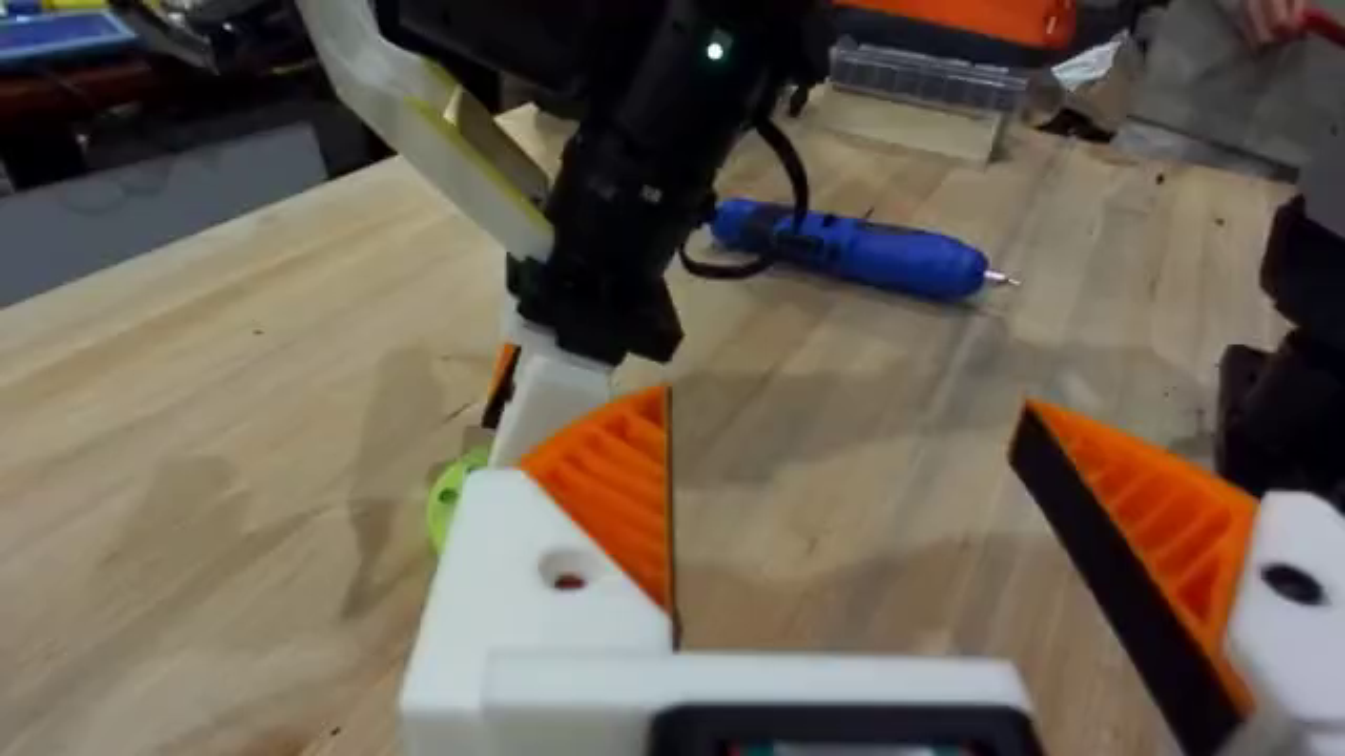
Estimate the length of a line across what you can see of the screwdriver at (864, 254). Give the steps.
Real span ~ 4.3 cm
Opposite edges: (859, 282), (871, 224)
Span in the image = sqrt((871 - 859)**2 + (282 - 224)**2) = 59 px
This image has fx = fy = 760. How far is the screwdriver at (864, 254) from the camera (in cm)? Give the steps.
Depth = focal length * real span / span in the image = 760 * 4.3 / 59 = 55.4 cm
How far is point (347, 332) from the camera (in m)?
0.503
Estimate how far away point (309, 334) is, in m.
0.499
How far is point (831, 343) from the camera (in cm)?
52.0
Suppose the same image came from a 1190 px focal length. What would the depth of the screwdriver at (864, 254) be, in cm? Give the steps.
Depth = focal length * real span / span in the image = 1190 * 4.3 / 59 = 86.7 cm
